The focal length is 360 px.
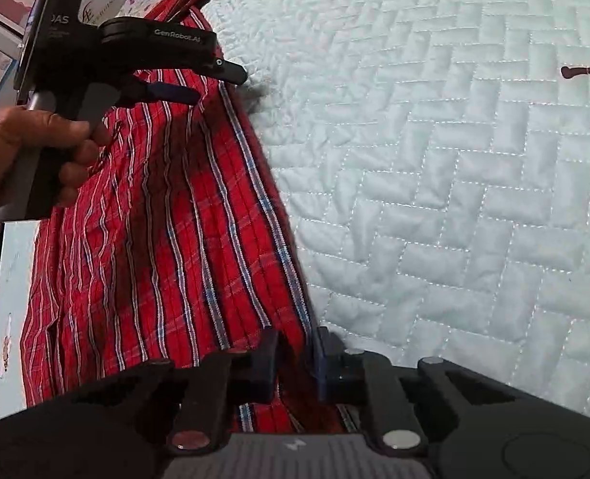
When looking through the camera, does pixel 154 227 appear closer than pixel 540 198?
No

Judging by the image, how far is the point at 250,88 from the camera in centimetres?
29.4

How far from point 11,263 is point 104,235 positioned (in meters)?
0.569

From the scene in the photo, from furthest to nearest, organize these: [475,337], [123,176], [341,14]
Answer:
[123,176], [341,14], [475,337]

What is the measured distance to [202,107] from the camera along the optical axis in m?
0.311

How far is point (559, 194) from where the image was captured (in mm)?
131

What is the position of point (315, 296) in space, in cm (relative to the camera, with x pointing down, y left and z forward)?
(3.0, -1.1, 18.8)

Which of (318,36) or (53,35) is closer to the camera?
(53,35)

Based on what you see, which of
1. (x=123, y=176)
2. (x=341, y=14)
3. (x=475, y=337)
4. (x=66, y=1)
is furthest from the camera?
(x=123, y=176)

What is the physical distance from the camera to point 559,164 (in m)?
0.134

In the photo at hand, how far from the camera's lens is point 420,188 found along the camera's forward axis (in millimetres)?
174

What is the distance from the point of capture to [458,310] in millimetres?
144

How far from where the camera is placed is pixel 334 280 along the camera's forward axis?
0.185 meters

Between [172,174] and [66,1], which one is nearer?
[66,1]

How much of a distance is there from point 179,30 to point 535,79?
24.5cm

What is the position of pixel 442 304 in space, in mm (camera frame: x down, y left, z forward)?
(29, -66, 149)

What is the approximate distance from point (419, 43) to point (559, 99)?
0.105m

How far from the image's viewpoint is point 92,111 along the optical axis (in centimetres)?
22.9

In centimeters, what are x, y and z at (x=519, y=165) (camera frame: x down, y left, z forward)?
(-3.7, -10.8, 14.6)

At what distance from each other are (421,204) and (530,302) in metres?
0.072

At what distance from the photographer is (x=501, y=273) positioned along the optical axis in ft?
0.452

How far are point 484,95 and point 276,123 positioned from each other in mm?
149

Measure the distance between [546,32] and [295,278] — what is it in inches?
8.70
